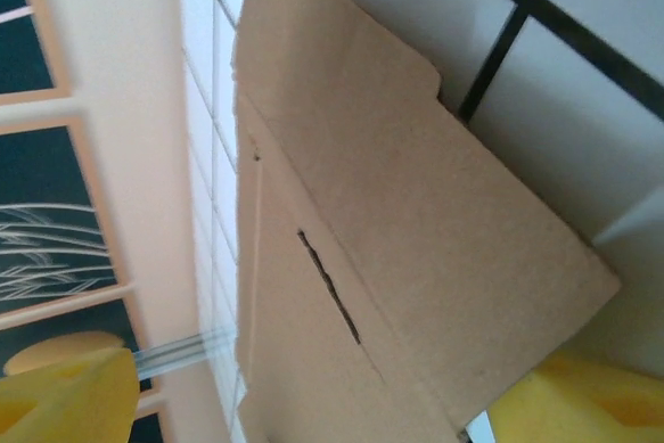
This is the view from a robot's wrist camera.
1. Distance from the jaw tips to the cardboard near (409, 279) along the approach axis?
2.8 centimeters
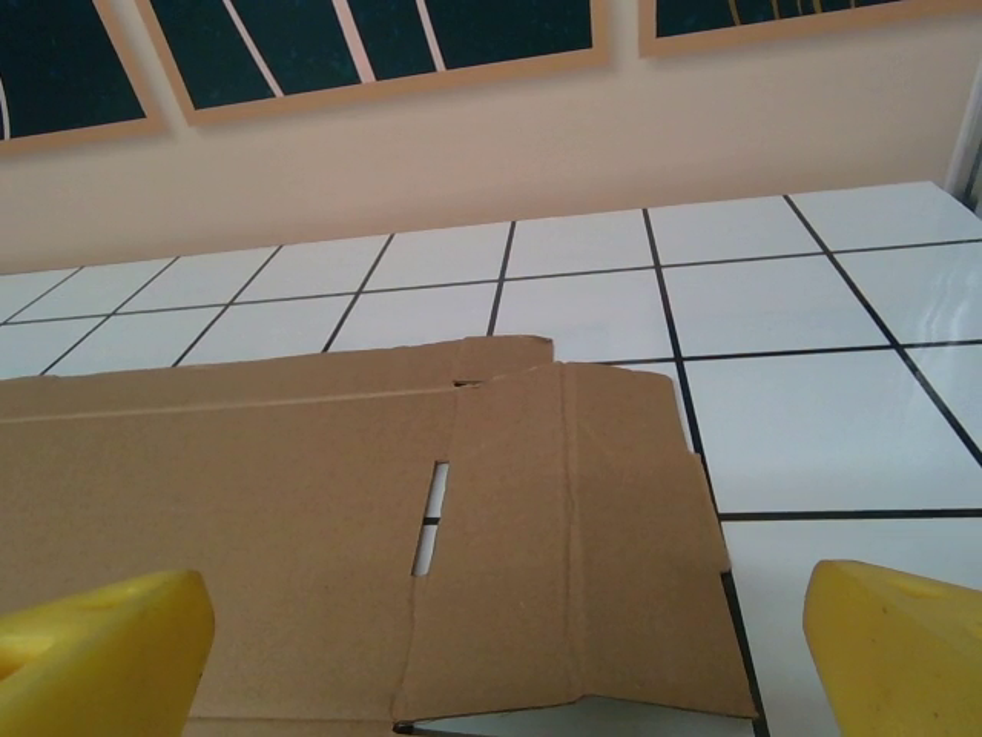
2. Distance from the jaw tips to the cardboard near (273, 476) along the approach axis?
15.9 centimeters
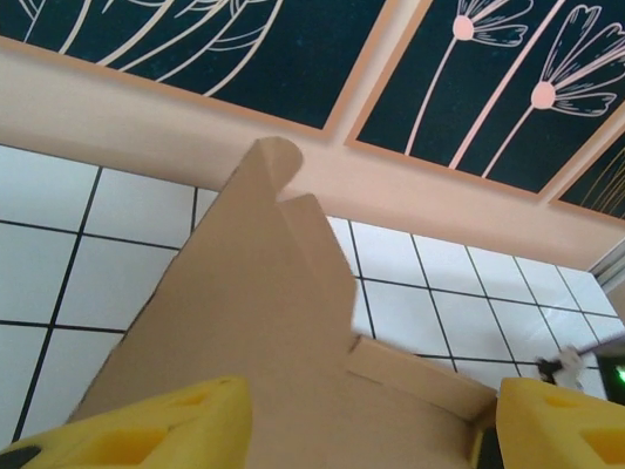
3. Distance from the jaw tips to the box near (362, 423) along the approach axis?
23.0 centimeters
